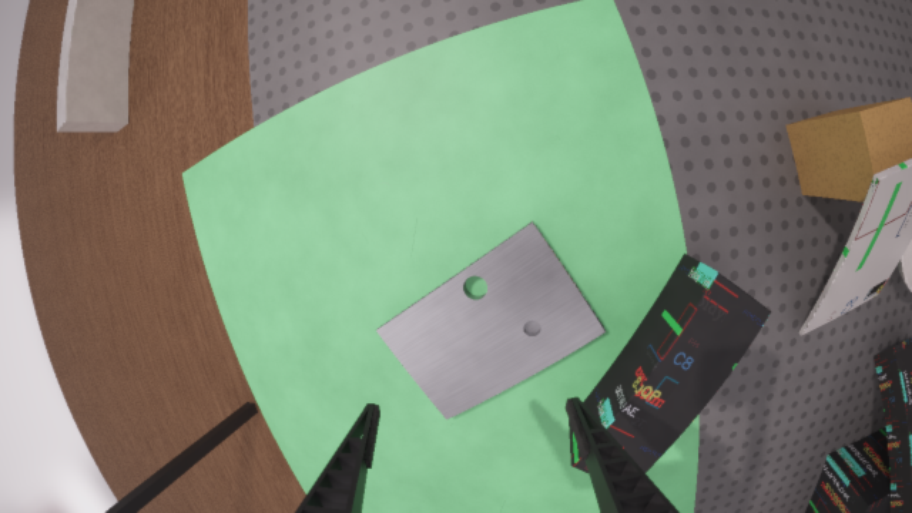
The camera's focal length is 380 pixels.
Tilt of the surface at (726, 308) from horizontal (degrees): 0
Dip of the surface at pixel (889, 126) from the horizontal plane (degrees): 0
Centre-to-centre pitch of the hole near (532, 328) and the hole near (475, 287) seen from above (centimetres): 4.7
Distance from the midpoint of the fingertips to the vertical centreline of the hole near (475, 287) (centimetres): 2.6
